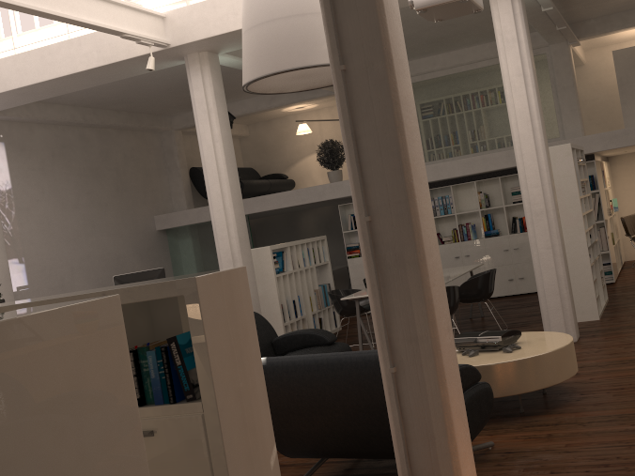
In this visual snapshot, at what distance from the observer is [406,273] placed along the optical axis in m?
5.10

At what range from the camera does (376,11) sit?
505 cm

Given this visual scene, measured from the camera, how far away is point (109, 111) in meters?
18.3

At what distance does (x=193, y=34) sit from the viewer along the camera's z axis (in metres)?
12.0

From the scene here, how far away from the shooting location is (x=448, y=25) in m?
15.1

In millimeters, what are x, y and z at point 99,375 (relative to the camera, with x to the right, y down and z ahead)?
(-902, 567, 3524)

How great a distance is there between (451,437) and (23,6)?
7076 mm

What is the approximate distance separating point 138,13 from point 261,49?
12.7 feet

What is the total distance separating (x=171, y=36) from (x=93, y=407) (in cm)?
944

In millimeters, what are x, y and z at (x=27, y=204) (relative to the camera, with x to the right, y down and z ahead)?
(-5480, -645, 16162)

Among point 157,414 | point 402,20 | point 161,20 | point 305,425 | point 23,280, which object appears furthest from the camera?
point 23,280

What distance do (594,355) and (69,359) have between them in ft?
25.8

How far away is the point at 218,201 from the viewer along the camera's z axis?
12783 mm

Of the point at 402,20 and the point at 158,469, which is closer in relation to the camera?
the point at 158,469

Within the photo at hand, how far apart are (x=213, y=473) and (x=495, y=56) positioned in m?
14.5

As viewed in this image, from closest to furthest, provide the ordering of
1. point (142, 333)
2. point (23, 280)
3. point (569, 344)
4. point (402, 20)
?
1. point (142, 333)
2. point (569, 344)
3. point (402, 20)
4. point (23, 280)

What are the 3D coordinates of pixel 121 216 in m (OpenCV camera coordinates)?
(-4.32, -0.48, 18.72)

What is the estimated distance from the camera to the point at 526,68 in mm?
10873

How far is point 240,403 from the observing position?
452cm

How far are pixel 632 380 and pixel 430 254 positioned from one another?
4236 mm

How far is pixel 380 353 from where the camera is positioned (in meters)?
5.21

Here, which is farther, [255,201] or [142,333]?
[255,201]

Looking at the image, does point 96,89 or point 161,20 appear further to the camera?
point 96,89
